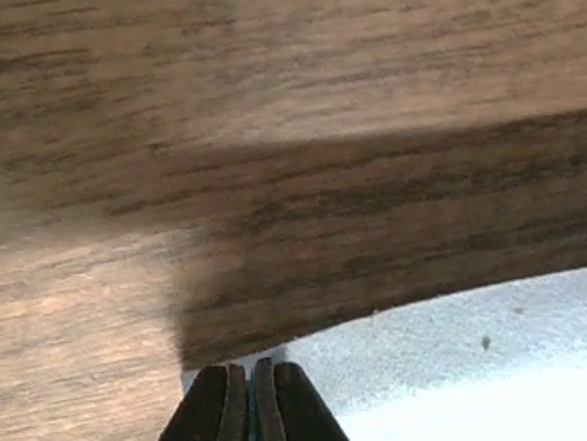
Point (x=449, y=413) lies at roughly 14.1 cm from the camera.
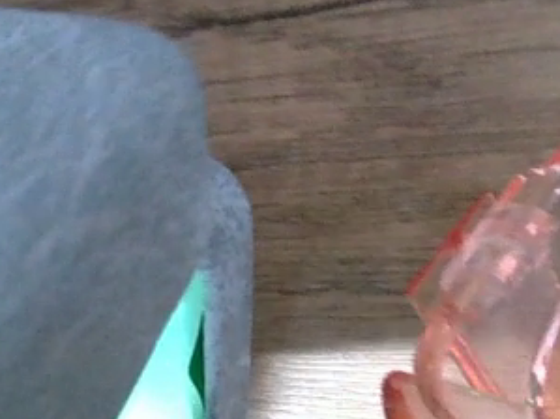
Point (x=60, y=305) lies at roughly 9.3 cm from the camera.
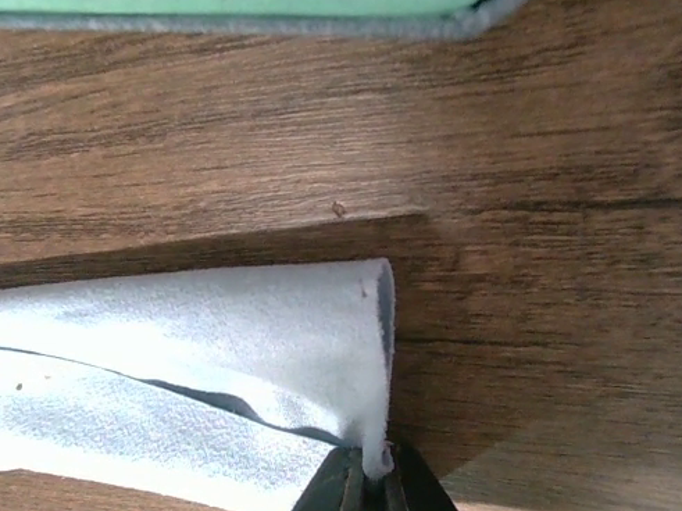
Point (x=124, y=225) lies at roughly 9.2 cm from the camera.
